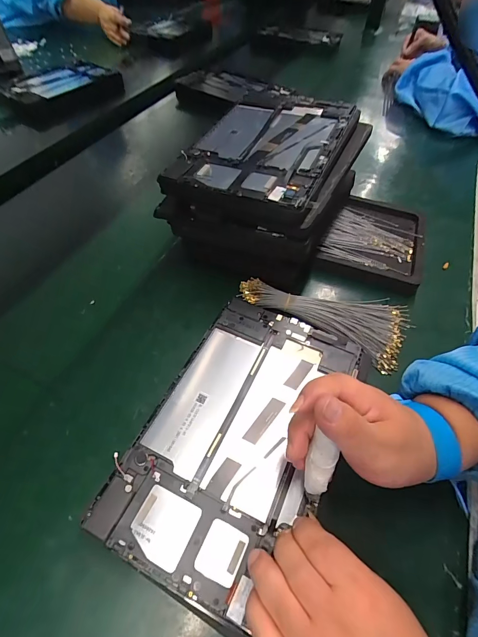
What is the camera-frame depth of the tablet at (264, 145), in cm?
37.1
